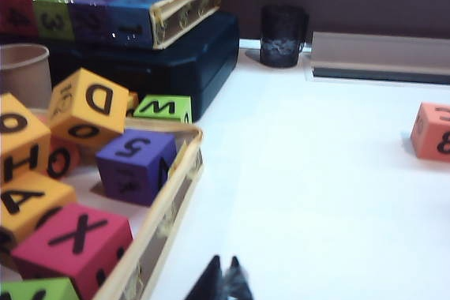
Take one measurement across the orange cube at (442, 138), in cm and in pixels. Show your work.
Real span ≈ 6.7 cm
Edges: (439, 160), (447, 105)
Span in the image = √((447 - 439)² + (160 - 105)²) = 56 px
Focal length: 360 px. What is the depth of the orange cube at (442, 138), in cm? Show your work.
Depth = focal length · real span / span in the image = 360 · 6.7 / 56 = 43.1 cm
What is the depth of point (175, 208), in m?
0.31
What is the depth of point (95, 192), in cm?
34.6
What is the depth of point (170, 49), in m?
0.45
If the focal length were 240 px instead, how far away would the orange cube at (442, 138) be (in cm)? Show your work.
Depth = focal length · real span / span in the image = 240 · 6.7 / 56 = 28.7 cm
